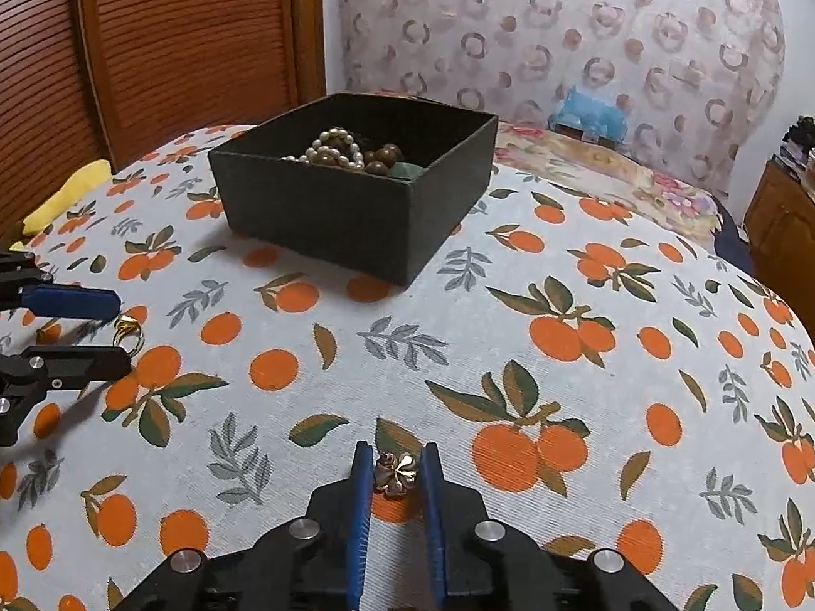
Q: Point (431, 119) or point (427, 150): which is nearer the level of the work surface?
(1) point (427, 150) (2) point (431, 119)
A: (1)
